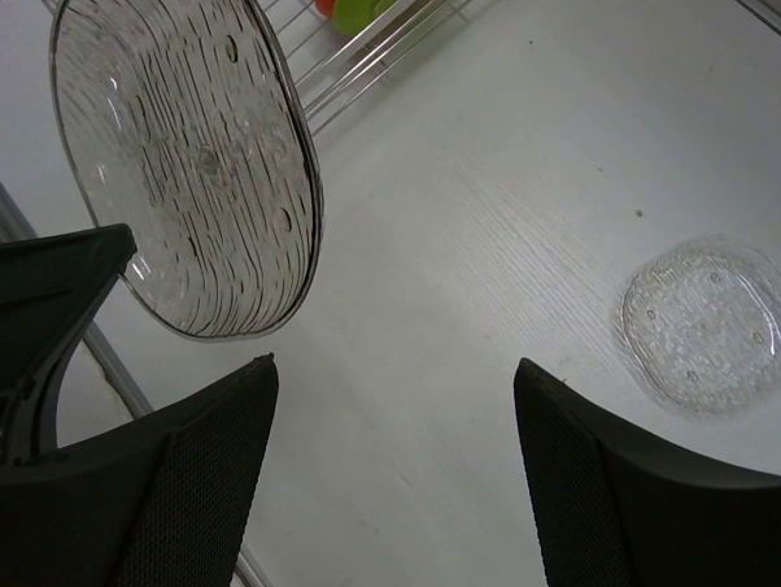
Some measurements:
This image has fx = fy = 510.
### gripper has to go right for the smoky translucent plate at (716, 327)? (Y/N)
Y

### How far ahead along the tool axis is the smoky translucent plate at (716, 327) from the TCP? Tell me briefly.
Approx. 7.4 in.

